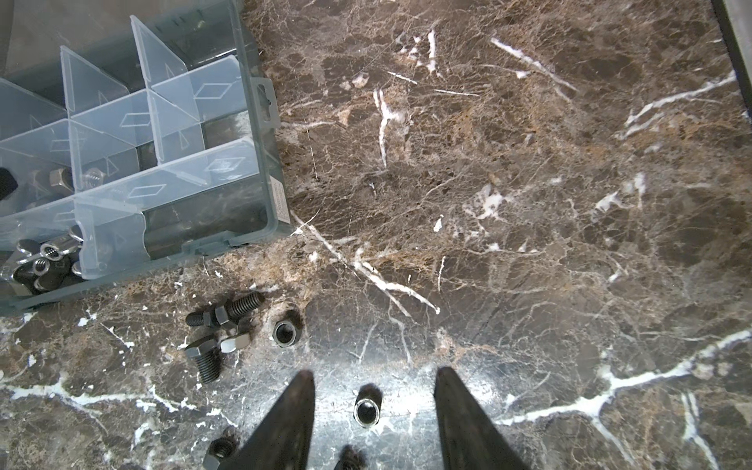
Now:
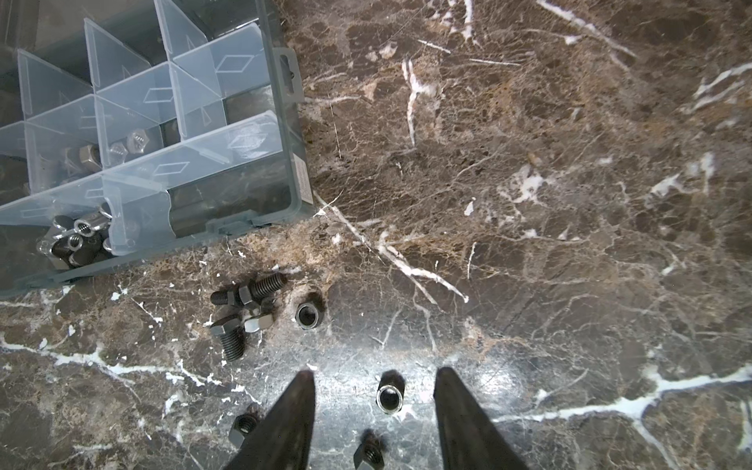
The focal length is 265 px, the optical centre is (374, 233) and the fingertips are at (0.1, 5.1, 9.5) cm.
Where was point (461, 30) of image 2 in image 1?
[426, 64]
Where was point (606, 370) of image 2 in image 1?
[566, 372]
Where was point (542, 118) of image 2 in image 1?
[499, 142]
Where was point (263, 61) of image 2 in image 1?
[240, 89]
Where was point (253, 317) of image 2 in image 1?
[230, 337]
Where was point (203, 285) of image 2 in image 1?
[178, 306]
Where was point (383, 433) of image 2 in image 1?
[361, 448]
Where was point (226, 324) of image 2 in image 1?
[202, 345]
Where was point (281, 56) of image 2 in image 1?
[258, 85]
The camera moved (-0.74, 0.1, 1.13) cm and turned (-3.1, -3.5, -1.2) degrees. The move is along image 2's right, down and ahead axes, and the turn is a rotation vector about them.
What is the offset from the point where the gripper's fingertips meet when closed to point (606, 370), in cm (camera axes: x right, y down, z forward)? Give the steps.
In image 1: (566, 372)
Lens distortion: small
With the camera's turn undone = (566, 372) rotated by (3.1, 3.5, 1.2) degrees = (583, 364)
Shift in x = 583 − 606 = -23 px
Pixels from centre = 583 − 374 = 209 px
Depth = (focal length × move right − pixels from centre × move ahead) / shift = (265 × (-0.74) − 209 × 1.13) / (-23) = (-196.1 − 236.17) / (-23) = -432.27 / (-23) = 18.8 cm
Right of the camera ≈ 16.5 cm
Down from the camera ≈ 9.1 cm
From the fingertips = (right, down, depth) − fingertips = (16.5, 9.1, 18.8) − (0.1, 5.1, 9.5) = (16.4, 4.0, 9.3) cm
If I closed now, would that point be between the fingertips? no
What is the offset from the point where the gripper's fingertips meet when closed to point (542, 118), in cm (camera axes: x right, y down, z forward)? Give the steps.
In image 1: (499, 142)
Lens distortion: small
With the camera's turn undone = (499, 142) rotated by (3.1, 3.5, 1.2) degrees = (524, 125)
Shift in x = 524 − 542 = -18 px
Pixels from centre = 524 − 374 = 150 px
Depth = (focal length × move right − pixels from centre × move ahead) / shift = (265 × (-0.74) − 150 × 1.13) / (-18) = (-196.1 − 169.5) / (-18) = -365.6 / (-18) = 20.3 cm
Right of the camera ≈ 12.9 cm
Down from the camera ≈ -8.2 cm
From the fingertips = (right, down, depth) − fingertips = (12.9, -8.2, 20.3) − (0.1, 5.1, 9.5) = (12.8, -13.3, 10.8) cm
If I closed now, would that point be between the fingertips? no
